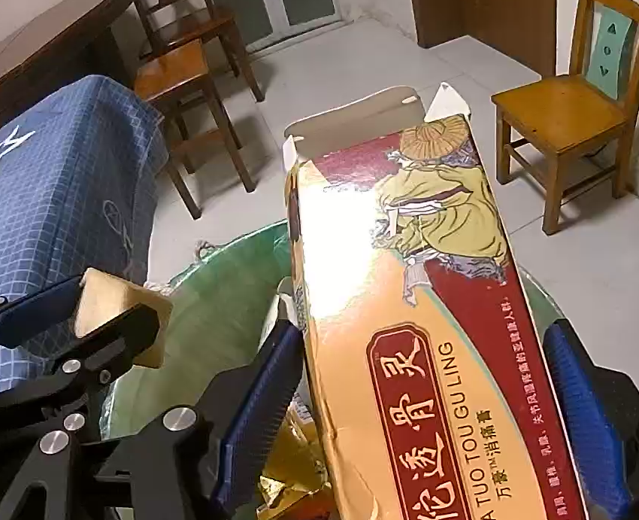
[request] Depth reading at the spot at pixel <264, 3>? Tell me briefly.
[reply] That's 2.16 meters.
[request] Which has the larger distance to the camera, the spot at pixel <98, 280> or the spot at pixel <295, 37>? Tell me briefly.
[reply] The spot at pixel <295, 37>, I'd say.
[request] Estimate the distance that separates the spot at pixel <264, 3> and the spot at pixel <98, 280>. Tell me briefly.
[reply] 2.40 meters
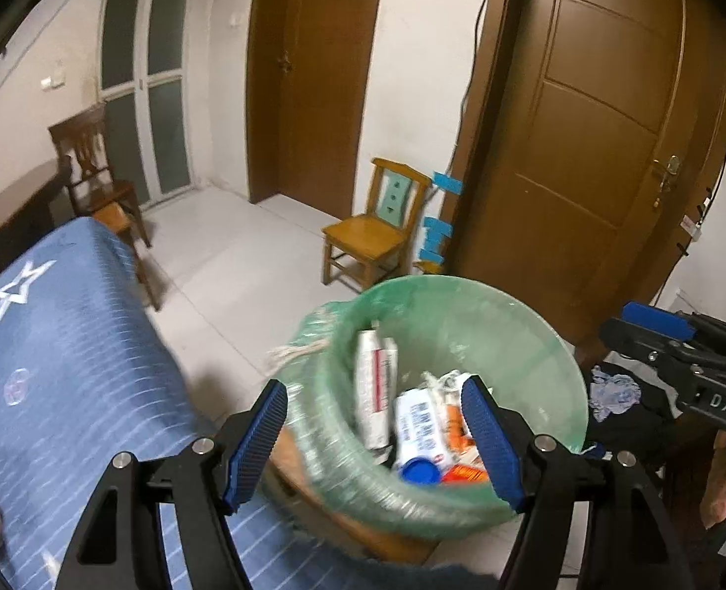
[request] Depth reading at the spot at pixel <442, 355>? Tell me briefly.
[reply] That's 0.35 meters.
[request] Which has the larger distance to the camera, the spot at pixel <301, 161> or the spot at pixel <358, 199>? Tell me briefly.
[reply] The spot at pixel <301, 161>, I'd say.
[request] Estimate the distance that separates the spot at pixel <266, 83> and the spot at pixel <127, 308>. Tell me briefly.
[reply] 1.84 meters
